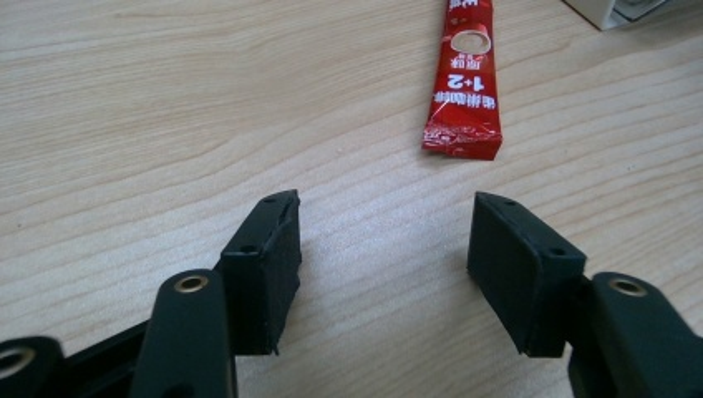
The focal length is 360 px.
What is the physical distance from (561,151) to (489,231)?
0.239 feet

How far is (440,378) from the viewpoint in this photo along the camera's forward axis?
0.310 ft

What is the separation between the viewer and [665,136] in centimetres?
13.8

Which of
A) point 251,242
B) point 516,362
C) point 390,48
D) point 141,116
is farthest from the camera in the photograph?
point 390,48

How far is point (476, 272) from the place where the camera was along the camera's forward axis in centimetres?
10.3

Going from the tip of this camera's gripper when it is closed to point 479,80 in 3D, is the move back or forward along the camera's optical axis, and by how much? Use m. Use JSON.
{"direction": "forward", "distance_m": 0.027}

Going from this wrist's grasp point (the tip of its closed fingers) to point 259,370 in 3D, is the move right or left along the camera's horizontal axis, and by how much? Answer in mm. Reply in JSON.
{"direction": "left", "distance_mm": 34}

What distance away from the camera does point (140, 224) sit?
11.6 centimetres

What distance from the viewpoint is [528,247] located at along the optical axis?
2.71 inches

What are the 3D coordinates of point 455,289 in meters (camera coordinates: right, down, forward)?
(0.031, 0.027, 0.107)

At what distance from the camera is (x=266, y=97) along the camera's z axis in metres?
0.145

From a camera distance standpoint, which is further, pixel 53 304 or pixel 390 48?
pixel 390 48

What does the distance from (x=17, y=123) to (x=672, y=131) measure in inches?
9.91

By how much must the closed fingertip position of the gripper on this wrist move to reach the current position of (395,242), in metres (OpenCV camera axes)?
(0.004, 0.006, 0.001)

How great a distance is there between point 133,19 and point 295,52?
0.269 ft

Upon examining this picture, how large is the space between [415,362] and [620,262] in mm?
73

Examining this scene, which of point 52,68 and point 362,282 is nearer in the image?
point 362,282

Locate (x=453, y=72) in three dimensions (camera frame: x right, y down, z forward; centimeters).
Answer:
(4.1, -5.1, 14.4)

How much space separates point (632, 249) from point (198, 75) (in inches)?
6.80

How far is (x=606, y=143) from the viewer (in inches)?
5.34

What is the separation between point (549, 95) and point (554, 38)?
0.040 metres

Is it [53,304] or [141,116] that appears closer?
[53,304]

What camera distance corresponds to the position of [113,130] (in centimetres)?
13.5

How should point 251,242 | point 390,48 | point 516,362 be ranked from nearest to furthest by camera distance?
point 251,242
point 516,362
point 390,48

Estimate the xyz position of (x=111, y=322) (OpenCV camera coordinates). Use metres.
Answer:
(-0.068, 0.035, 0.101)

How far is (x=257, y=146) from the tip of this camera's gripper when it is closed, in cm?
5.5

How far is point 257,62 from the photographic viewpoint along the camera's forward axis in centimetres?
15.6
